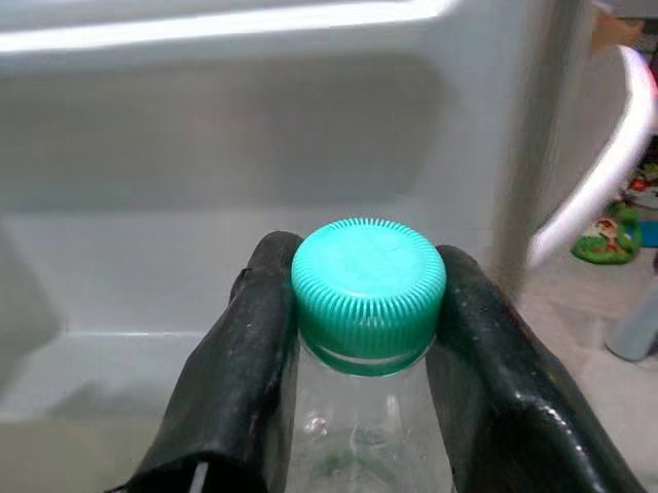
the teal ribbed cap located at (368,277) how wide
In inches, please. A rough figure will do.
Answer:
1 in
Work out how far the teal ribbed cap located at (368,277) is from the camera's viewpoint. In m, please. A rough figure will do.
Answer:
0.08 m
